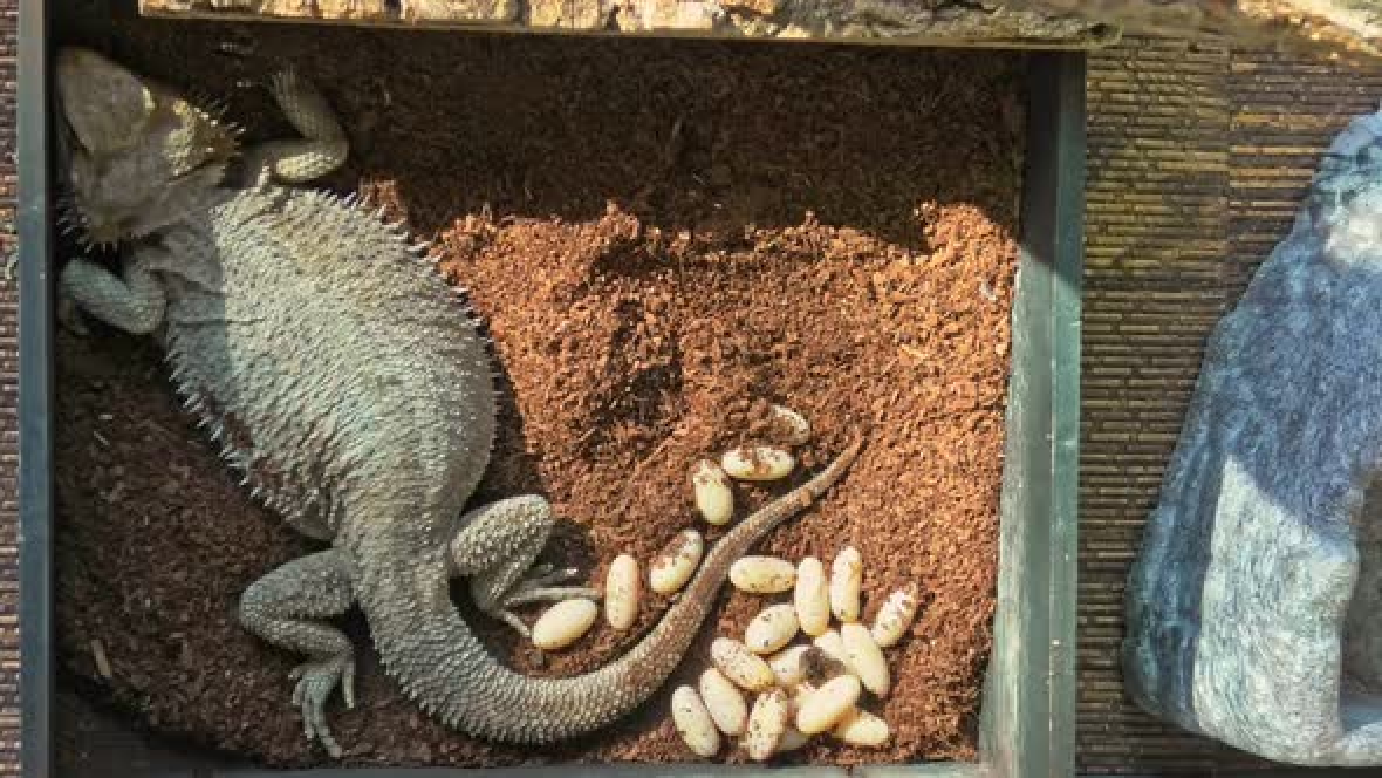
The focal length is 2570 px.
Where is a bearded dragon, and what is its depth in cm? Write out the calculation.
Location: (338, 401)
Edges: (64, 50), (591, 725)
Span in pixels = √((591 − 64)² + (725 − 50)²) = 856 px
Physical span ≈ 33.0 cm
Distance = focal length × physical span / span in pixels = 2570 × 33.0 / 856 = 99.1 cm
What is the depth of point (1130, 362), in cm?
109.9
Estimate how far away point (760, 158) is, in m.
1.01
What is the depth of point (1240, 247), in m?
1.10
